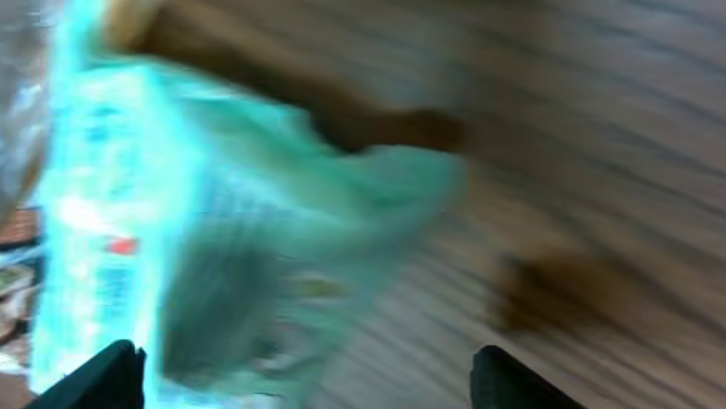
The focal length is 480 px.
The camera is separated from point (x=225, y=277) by 9 cm.
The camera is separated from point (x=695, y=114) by 9 cm.
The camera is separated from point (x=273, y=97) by 10 cm.
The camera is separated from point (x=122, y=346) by 8 cm.
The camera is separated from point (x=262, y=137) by 8 cm.
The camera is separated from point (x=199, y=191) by 8 cm.
